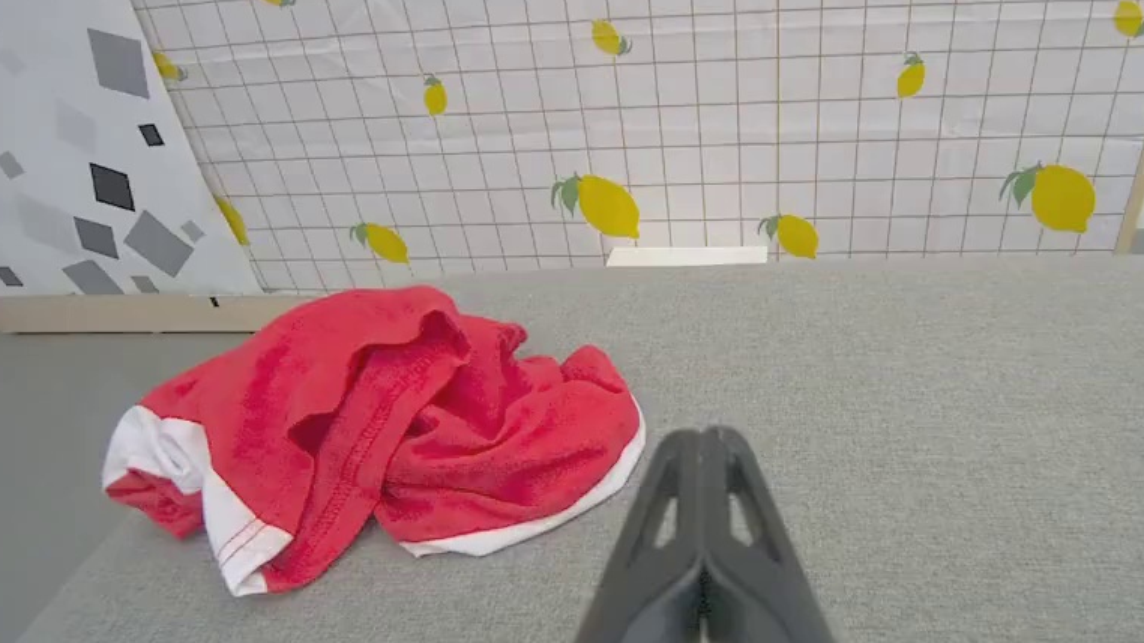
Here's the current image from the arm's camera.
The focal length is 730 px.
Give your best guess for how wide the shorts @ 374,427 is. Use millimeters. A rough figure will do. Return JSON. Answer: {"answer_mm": 111}
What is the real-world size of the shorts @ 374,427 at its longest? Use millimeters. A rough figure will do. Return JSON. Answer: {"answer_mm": 233}
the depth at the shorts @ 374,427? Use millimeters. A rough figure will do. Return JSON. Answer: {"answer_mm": 296}
